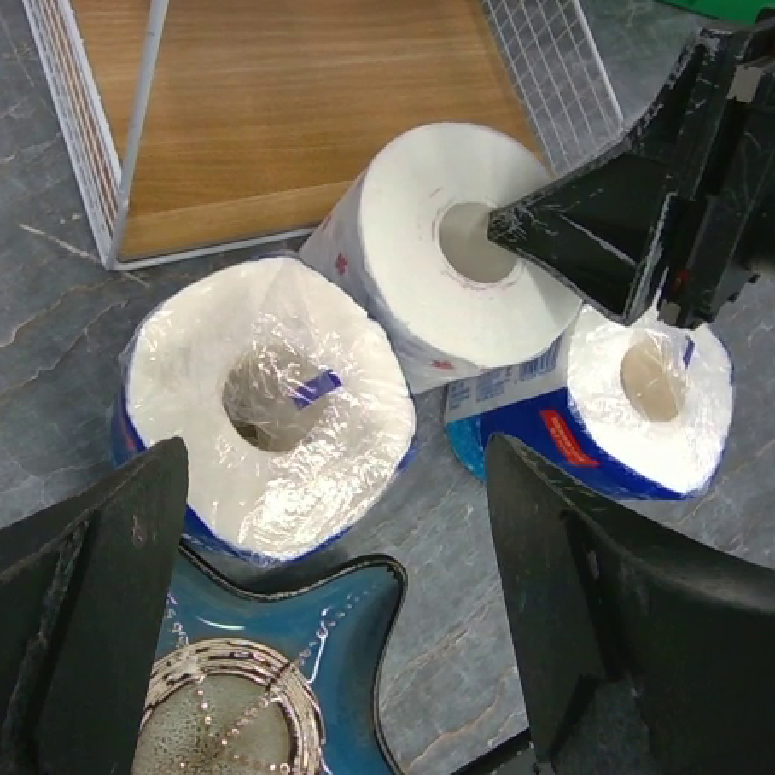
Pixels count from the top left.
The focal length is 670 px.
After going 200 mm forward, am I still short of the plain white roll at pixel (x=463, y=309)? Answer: nope
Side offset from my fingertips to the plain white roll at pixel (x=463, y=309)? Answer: To be in line with the plain white roll at pixel (x=463, y=309), the fingertips should slide 52 mm to the right.
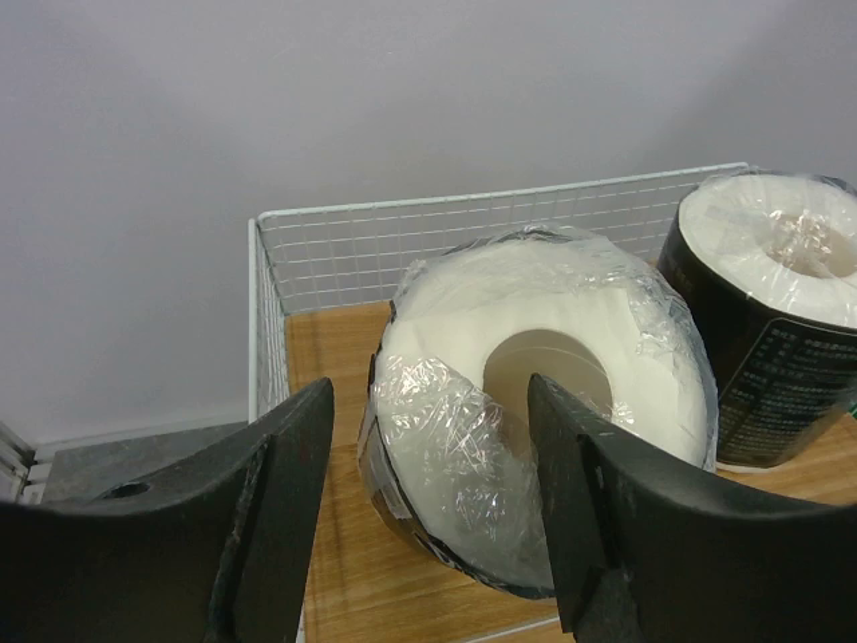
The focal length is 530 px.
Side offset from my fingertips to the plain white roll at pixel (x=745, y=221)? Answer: To be in line with the plain white roll at pixel (x=745, y=221), the fingertips should slide 129 mm to the right.
